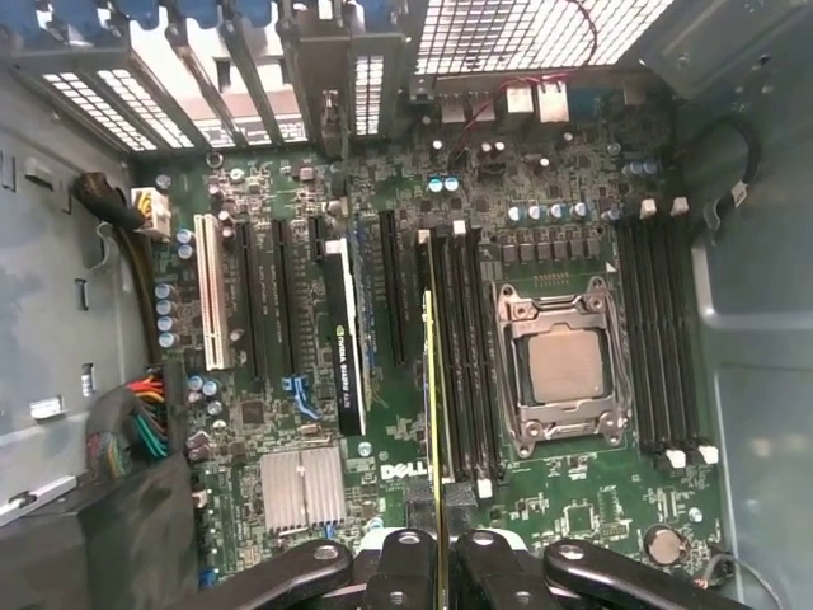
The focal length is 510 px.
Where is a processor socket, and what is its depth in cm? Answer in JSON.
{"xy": [563, 378], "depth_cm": 29.5}
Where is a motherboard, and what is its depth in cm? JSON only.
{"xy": [302, 261], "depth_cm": 29.3}
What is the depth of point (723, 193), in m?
0.283
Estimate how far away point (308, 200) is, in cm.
29.5
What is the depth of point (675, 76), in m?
0.259
